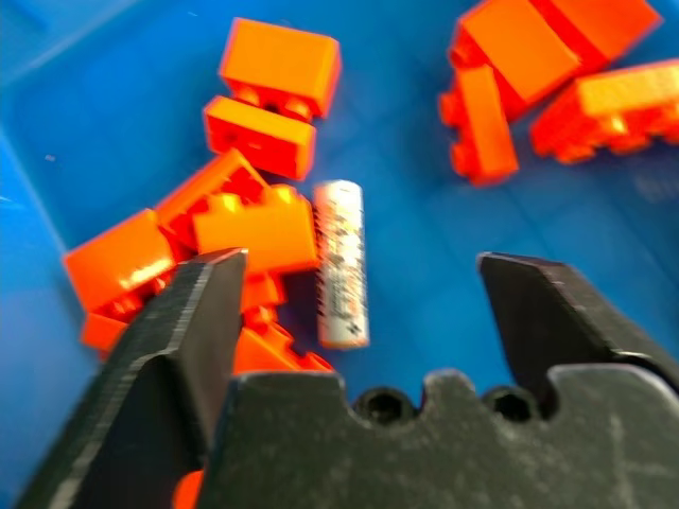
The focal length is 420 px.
Prompt: Does a 30 mm opening suffice to grasp the battery across its width?
Response: Yes.

Prompt: Give me the range from the camera to the battery. Measure in millimetres. Leave out the unit.
Response: 123

Prompt: Please tell me how long the battery is. Measure in millimetres. Leave out the unit.
Response: 49

